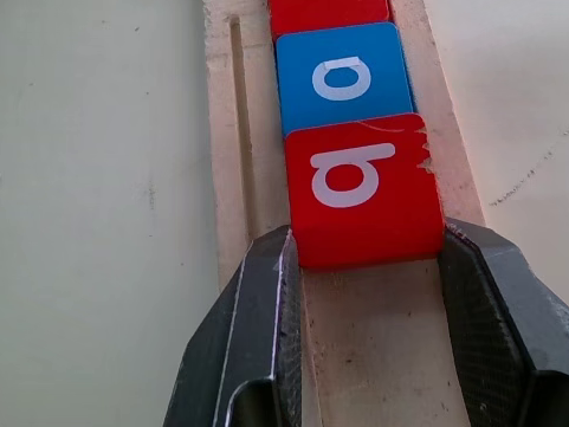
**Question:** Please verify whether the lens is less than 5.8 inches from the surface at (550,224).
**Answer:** Yep.

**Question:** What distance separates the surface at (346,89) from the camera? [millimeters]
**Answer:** Roughly 104 millimeters from the viewpoint.

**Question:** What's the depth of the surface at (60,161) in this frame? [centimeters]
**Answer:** Looks like 12.6 centimeters.

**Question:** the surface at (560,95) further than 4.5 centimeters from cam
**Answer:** Yep.

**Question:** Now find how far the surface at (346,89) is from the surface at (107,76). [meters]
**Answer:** Best guess: 0.071 meters.

